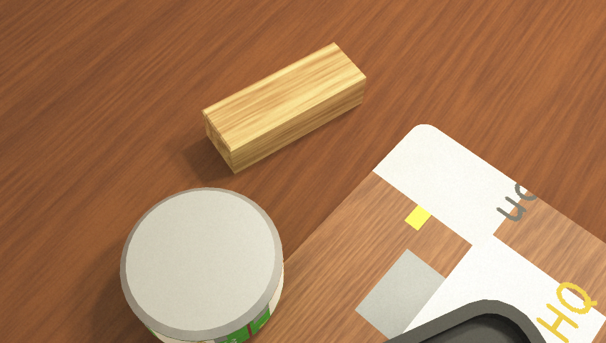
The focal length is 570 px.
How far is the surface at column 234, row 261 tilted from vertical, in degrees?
90°
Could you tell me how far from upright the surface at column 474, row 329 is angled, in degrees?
90°
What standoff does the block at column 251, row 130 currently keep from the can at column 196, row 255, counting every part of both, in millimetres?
27 mm
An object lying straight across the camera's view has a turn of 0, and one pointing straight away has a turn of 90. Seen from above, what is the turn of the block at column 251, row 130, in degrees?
34°
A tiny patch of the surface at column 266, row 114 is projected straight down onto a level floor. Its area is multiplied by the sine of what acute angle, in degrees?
90°
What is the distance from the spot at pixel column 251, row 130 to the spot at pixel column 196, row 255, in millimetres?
87 mm
